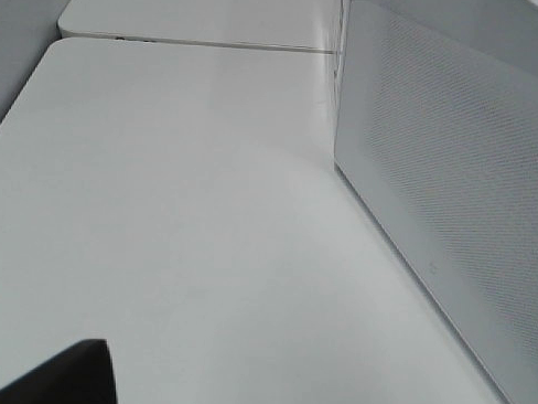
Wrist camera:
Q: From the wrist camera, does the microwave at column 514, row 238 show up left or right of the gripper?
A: Right.
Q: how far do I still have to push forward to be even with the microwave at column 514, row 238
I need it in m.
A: Roughly 0.196 m.
